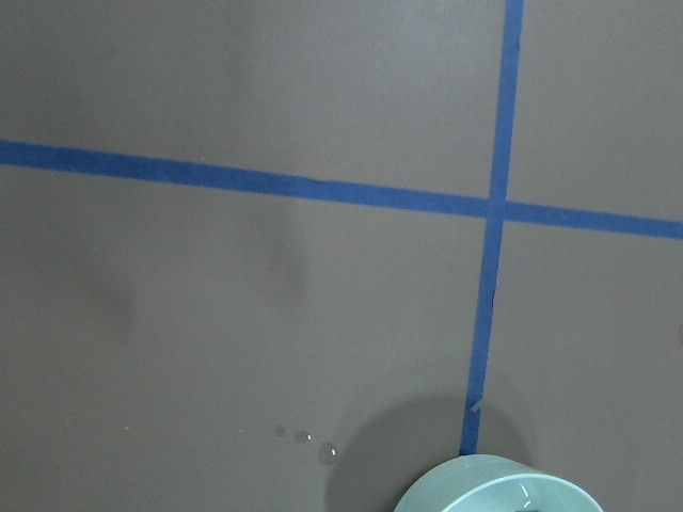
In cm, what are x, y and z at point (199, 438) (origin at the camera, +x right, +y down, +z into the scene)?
(-7.1, 9.0, 24.6)

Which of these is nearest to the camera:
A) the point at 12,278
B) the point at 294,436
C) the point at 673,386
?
the point at 12,278

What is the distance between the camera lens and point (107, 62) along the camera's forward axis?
223 millimetres

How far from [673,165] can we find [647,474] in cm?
19.3

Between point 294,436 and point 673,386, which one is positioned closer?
point 294,436

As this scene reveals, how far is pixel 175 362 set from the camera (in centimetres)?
24.0

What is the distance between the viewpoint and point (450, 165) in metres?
0.26

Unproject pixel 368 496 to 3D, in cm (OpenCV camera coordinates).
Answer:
(1.5, 13.0, 27.0)

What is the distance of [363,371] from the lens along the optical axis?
0.26 m

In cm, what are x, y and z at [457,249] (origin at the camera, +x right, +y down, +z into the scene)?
(6.3, -0.5, 26.8)

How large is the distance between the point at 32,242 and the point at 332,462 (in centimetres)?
18.2

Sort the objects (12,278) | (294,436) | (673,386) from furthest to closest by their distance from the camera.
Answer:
1. (673,386)
2. (294,436)
3. (12,278)

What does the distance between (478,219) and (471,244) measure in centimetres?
1.5

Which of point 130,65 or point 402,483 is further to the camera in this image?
point 402,483

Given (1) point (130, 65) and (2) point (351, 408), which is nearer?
(1) point (130, 65)

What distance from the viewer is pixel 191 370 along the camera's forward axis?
9.55 inches

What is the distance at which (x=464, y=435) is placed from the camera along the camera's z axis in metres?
0.28

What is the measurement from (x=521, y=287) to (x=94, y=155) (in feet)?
0.75

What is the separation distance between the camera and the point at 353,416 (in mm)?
264

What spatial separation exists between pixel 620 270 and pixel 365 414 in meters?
0.17

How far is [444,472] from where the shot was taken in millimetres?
264

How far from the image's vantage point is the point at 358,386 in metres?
0.26

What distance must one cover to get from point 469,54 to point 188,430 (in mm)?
240
